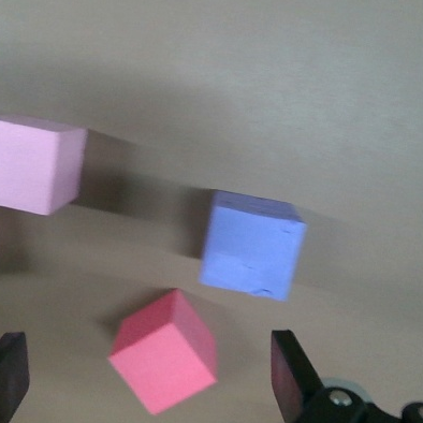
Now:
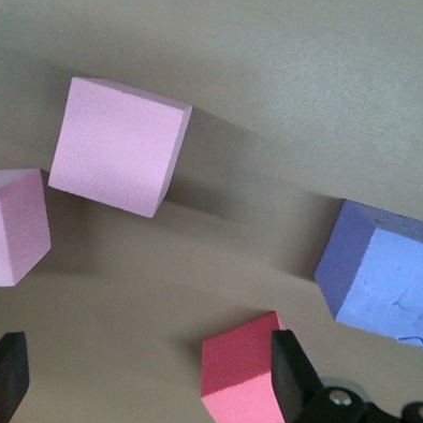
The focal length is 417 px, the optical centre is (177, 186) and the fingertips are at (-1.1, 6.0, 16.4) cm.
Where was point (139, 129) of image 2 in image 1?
[28, 149]
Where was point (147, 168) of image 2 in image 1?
[38, 178]
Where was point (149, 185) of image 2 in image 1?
[41, 190]
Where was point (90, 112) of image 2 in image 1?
out of view
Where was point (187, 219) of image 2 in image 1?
[97, 219]
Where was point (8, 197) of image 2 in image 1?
out of view
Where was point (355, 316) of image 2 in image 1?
[216, 278]
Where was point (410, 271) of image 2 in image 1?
[249, 237]
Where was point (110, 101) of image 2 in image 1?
[5, 131]
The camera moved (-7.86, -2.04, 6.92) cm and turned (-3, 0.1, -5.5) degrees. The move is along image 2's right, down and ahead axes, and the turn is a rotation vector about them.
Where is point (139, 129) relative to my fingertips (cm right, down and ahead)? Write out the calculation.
Same point in image 1: (28, 149)
Lens distortion: small
Corrected for the turn = (28, 149) rotated by (3, -0.1, 5.5) degrees = (31, 113)
Parallax in x = 31 − 139 = -108 px
Pixels from centre = 31 − 177 = -146 px
Depth = (focal length × move right − pixels from centre × move ahead) / parallax = (417 × (-7.86) − (-146) × 6.92) / (-108) = (-3277.62 − (-1010.32)) / (-108) = -2267.3 / (-108) = 21.0 cm
Right of the camera = (x − centre x) × depth / focal length = (139 − 177) × 21.0 / 417 = -1.9 cm
Down from the camera = (y − centre y) × depth / focal length = (129 − 186) × 21.0 / 417 = -2.9 cm
From the fingertips = (right, down, depth) − fingertips = (-1.9, -2.9, 21.0) − (-1.1, 6.0, 16.4) = (-0.8, -8.9, 4.6) cm
Would closing now pinch that exact spot? no
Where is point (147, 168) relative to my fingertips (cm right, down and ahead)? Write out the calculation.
Same point in image 1: (38, 178)
Lens distortion: small
Corrected for the turn = (38, 178) rotated by (3, -0.1, 5.5) degrees = (39, 143)
Parallax in x = 39 − 147 = -108 px
Pixels from centre = 39 − 177 = -138 px
Depth = (focal length × move right − pixels from centre × move ahead) / parallax = (417 × (-7.86) − (-138) × 6.92) / (-108) = (-3277.62 − (-954.96)) / (-108) = -2322.66 / (-108) = 21.5 cm
Right of the camera = (x − centre x) × depth / focal length = (147 − 177) × 21.5 / 417 = -1.5 cm
Down from the camera = (y − centre y) × depth / focal length = (168 − 186) × 21.5 / 417 = -0.9 cm
From the fingertips = (right, down, depth) − fingertips = (-1.5, -0.9, 21.5) − (-1.1, 6.0, 16.4) = (-0.4, -6.9, 5.1) cm
Would closing now pinch that exact spot? no
